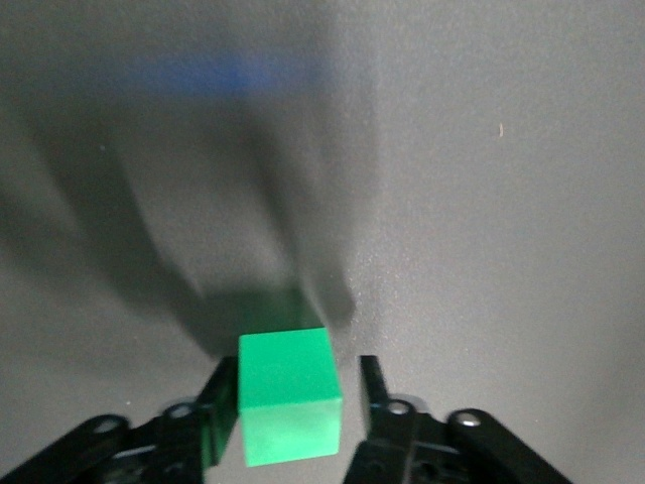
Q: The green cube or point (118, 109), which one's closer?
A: point (118, 109)
